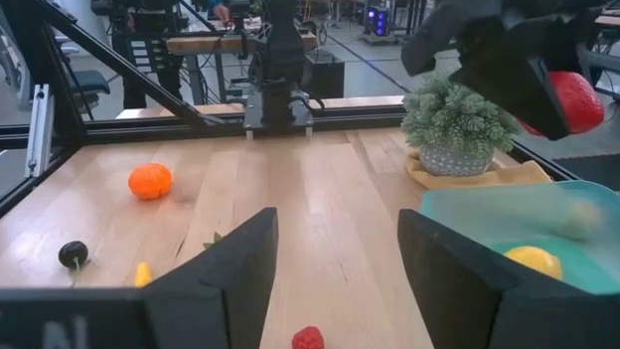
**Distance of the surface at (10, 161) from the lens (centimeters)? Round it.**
It's about 50 cm away.

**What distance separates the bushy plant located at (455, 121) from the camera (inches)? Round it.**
I'd say 15 in.

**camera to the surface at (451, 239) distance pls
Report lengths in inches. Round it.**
About 3 in.

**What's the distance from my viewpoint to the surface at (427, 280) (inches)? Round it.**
Depth: 3 in.

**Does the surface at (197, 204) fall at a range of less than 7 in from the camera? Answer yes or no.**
no

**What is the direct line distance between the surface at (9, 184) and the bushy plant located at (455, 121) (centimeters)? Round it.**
My estimate is 60 cm.

